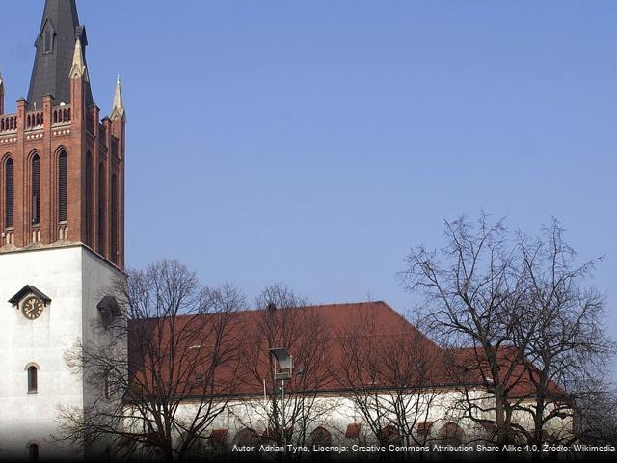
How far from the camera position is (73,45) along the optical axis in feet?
183

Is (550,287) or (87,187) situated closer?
(550,287)

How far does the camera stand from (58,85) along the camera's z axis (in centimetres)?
5463

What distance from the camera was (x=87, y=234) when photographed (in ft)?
173

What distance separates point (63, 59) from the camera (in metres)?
55.3

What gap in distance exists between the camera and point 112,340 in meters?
53.2

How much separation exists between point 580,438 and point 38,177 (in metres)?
31.9

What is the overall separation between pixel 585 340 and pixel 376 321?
76.8ft

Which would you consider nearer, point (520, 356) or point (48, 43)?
point (520, 356)

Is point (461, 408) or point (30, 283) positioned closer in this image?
point (461, 408)

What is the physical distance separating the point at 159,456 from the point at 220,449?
2557 millimetres

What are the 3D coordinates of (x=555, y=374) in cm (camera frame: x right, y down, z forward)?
(662, 383, 2978)

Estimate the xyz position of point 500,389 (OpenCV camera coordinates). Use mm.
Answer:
(5170, 4239, 29867)

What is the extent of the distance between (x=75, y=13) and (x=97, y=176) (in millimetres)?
8972

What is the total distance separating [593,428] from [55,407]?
27970mm

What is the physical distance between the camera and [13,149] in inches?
2102

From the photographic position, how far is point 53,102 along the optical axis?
53.8m

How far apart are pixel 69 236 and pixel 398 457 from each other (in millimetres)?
21273

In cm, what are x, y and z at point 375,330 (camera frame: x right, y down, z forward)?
(308, 455, 5101)

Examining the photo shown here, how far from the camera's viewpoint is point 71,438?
47930 millimetres

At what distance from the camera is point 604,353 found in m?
29.6
